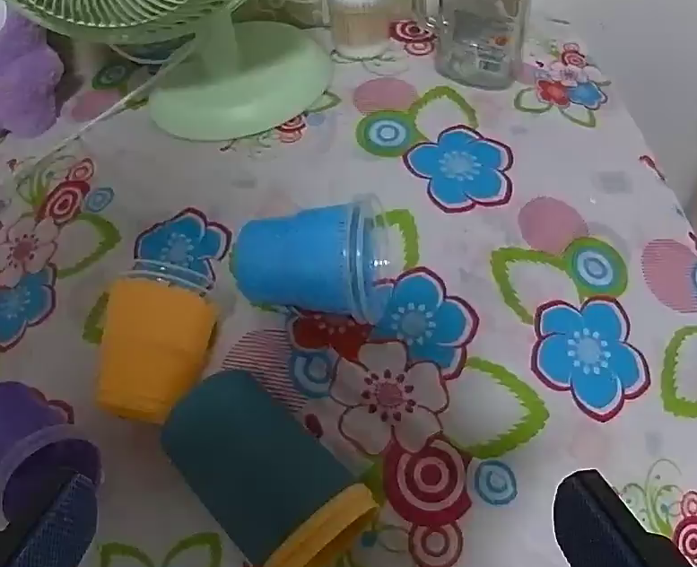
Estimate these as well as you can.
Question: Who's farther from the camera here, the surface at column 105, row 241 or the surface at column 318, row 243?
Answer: surface at column 105, row 241

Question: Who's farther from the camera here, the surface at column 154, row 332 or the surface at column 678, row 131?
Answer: surface at column 678, row 131

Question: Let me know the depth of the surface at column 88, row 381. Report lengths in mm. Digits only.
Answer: 336

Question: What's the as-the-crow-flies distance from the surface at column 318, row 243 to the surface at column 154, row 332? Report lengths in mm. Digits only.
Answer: 103

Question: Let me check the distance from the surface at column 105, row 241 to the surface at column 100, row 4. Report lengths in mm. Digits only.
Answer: 183

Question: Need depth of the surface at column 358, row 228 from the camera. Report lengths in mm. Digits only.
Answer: 312

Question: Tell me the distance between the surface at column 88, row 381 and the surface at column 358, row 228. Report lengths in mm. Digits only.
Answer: 204

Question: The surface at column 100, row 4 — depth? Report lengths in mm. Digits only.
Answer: 304

